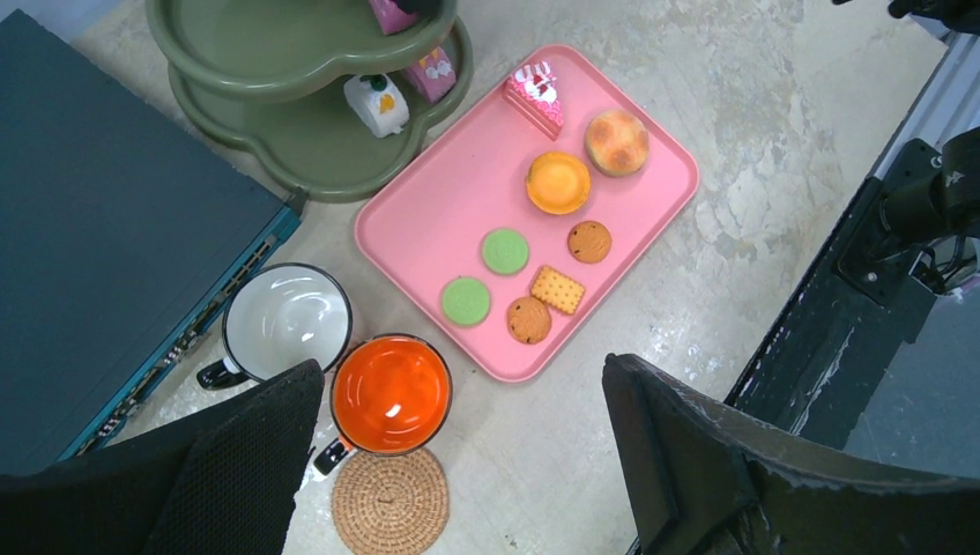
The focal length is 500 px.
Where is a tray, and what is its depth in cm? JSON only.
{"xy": [454, 197], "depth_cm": 48.1}
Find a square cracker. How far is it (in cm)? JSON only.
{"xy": [556, 289], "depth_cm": 46.9}
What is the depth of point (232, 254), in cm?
40.4
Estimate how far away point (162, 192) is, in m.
0.406
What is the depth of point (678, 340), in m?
0.486
